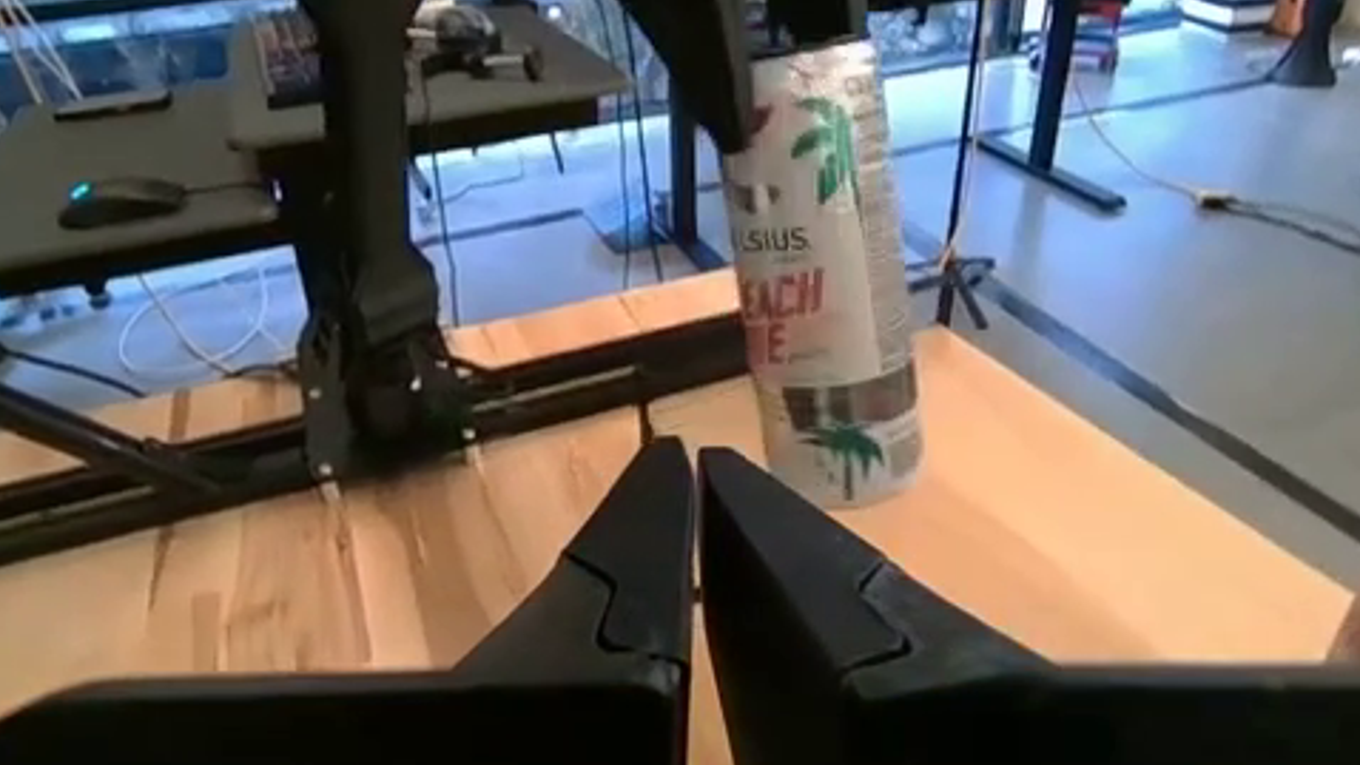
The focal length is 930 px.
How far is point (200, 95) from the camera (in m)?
1.386
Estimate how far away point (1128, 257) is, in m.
2.688
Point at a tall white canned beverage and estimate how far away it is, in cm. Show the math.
Location: (809, 186)
Edge pixels: (791, 55), (853, 503)
Size in pixels = √((853 - 791)² + (503 - 55)²) = 452 px
True size ≈ 15.8 cm
Depth = focal length × true size / size in pixels = 930 × 15.8 / 452 = 32.5 cm
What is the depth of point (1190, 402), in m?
2.086
